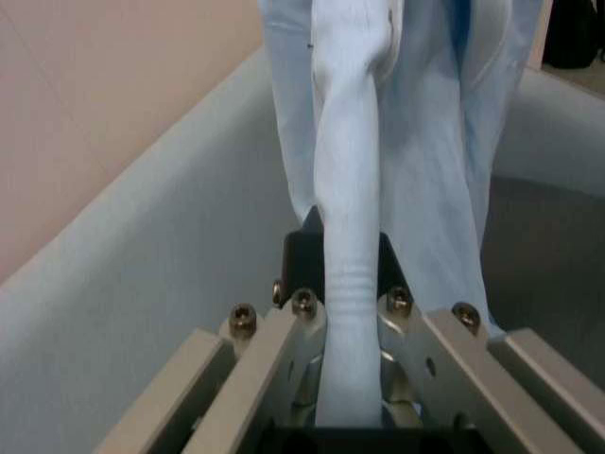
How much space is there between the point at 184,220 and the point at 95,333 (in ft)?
0.596

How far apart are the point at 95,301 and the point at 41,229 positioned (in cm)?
13.7

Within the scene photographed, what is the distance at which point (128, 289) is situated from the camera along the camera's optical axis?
18.71 inches

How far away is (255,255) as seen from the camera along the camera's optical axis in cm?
65.5

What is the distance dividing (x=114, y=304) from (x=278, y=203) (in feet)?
1.128

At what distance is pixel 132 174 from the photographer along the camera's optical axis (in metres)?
0.504

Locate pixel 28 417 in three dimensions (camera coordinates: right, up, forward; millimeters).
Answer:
(-356, -187, 404)

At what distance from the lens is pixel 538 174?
646 millimetres

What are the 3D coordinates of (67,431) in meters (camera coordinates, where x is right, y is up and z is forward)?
(-0.330, -0.217, 0.436)

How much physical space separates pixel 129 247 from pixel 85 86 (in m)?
0.207

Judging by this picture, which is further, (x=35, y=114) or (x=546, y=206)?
(x=546, y=206)

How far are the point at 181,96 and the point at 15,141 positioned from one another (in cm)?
26.4

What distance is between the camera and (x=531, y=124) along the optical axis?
61.6 centimetres

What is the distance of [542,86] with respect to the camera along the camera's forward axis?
0.594m

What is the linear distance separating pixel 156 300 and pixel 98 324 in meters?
0.085

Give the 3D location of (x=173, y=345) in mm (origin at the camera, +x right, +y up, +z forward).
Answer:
(-221, -155, 541)

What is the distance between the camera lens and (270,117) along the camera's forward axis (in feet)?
2.115

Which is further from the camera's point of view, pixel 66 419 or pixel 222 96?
pixel 222 96

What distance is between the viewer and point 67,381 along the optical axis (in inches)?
16.88

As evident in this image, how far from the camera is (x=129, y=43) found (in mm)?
523

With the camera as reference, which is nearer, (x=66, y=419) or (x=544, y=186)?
(x=66, y=419)
